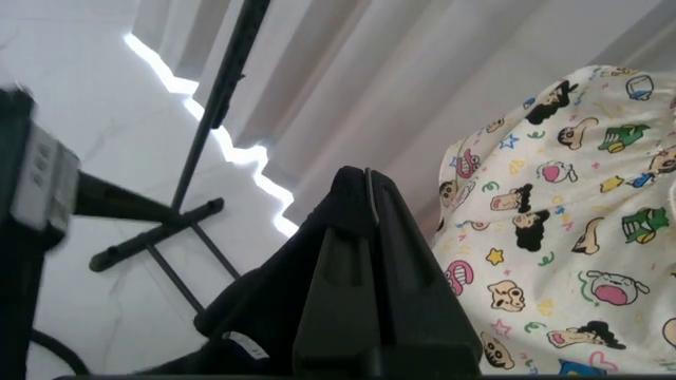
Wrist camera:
camera range to the surface at 252,63	1.12 m
depth reading for the surface at 548,277	0.39 m
the surface at 568,353 z distance from camera	0.34 m
distance from camera to the surface at 540,308	0.38 m
measured depth of the surface at 153,322	0.85 m
distant one of the surface at 273,68, the surface at 594,209	the surface at 273,68
